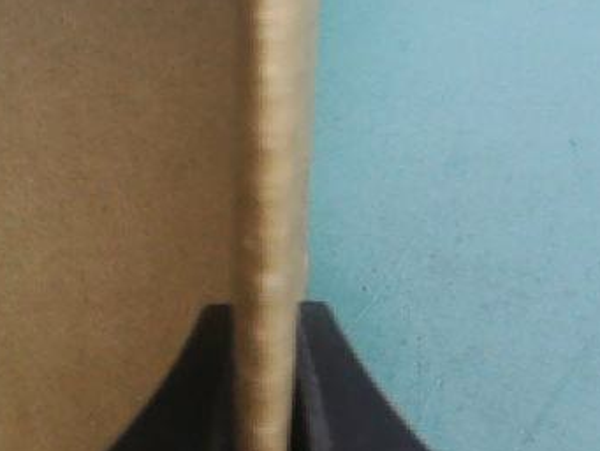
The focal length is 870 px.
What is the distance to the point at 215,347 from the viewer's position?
0.10 m

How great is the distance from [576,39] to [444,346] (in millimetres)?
161

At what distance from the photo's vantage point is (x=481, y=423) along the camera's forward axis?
0.38 m

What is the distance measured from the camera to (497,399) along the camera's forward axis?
14.92 inches

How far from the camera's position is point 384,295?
15.47 inches

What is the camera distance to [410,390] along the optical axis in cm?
38.2

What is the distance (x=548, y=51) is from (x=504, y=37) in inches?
0.85

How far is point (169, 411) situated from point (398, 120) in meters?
0.34

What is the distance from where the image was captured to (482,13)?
42.6cm

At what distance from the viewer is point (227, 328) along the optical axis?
110 millimetres

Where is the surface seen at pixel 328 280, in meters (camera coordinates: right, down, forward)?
(0.013, 0.025, 0.396)

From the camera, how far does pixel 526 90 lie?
1.357 feet

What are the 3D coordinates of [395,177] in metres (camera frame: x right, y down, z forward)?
(0.044, -0.023, 0.407)

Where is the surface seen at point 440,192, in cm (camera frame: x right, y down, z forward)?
(6.5, -1.5, 40.4)

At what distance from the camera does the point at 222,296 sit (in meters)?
0.18

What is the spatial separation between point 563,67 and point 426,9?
0.07 metres

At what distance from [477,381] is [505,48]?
158mm
